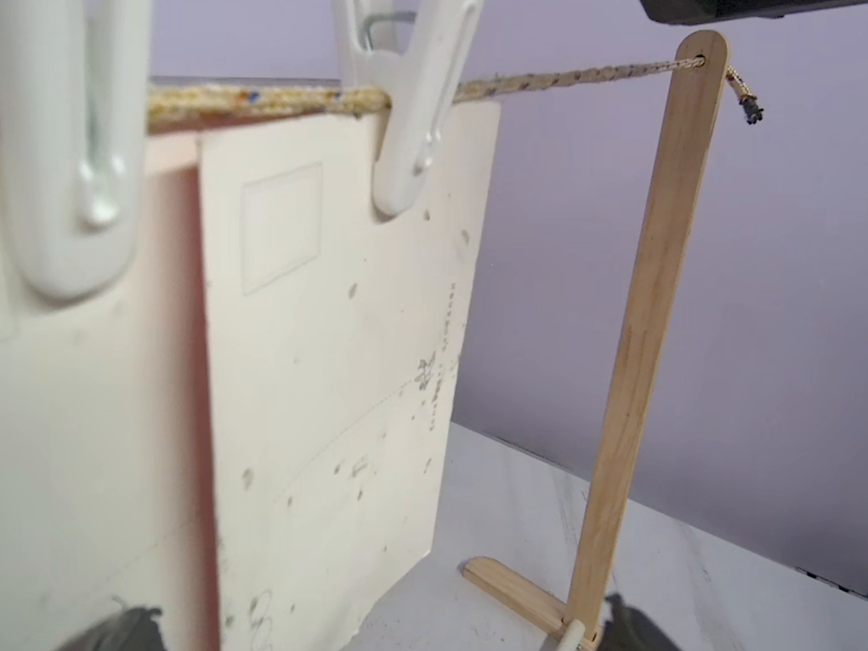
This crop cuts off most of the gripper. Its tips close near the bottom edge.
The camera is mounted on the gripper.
The end effector reaches the wooden post near (x=695, y=87) with its fingertips after moving 17.5cm right, 4.9cm up and 28.6cm forward.
